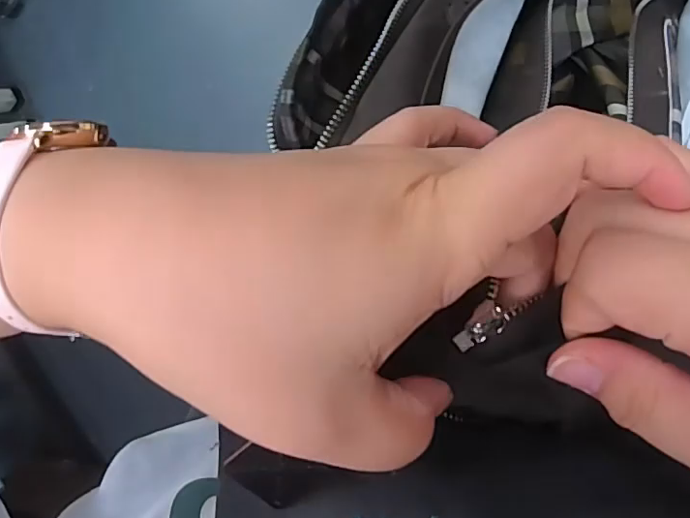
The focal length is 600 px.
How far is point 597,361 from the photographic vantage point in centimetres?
13.7

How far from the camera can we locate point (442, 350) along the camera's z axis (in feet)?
0.51

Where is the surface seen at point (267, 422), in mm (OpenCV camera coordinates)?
(-16, 33, 117)

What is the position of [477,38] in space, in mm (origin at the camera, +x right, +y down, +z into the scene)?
(52, -87, 222)

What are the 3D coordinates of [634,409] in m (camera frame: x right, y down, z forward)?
(0.071, 0.040, 0.134)

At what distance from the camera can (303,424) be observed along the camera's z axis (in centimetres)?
11.8

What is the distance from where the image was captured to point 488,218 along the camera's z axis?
116mm

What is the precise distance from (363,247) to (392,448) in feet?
0.16

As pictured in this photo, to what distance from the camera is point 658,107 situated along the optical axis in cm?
19.0

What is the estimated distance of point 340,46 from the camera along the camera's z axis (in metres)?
0.28

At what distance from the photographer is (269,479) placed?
0.593 feet

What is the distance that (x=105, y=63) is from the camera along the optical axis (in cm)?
114.7

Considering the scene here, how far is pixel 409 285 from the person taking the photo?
0.379 ft
